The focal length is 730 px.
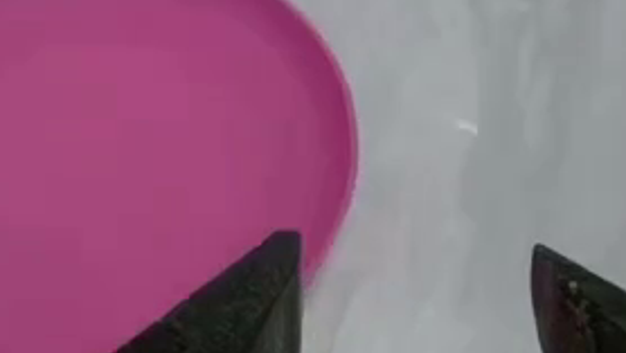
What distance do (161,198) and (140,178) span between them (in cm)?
1.2

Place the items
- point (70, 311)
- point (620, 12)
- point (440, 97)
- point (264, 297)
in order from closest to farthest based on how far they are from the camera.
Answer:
1. point (264, 297)
2. point (70, 311)
3. point (440, 97)
4. point (620, 12)

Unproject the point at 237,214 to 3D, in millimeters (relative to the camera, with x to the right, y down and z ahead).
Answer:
(-27, 13, 266)

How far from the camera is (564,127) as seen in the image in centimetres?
31.7

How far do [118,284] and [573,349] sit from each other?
190 millimetres

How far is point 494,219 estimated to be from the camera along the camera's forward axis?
0.945 feet

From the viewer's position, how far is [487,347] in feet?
0.851

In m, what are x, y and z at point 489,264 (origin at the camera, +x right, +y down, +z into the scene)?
(0.067, 0.033, 0.277)

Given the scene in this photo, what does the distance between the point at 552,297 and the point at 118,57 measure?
0.242m

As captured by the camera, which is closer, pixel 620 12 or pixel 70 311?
pixel 70 311

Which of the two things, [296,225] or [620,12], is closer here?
[296,225]

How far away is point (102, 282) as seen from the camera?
0.825 ft

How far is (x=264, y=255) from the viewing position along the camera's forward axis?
98 millimetres

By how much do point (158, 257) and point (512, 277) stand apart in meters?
0.130

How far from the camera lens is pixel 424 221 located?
0.284 meters

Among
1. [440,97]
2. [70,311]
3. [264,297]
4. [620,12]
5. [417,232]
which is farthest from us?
[620,12]

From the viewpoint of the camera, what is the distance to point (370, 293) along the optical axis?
265mm

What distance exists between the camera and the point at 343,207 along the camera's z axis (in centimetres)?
25.1

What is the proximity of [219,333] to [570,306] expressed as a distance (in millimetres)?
44

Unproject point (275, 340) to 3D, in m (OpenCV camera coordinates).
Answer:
(-0.004, 0.019, 0.084)

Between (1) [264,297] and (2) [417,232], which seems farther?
(2) [417,232]

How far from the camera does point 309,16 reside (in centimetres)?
33.5
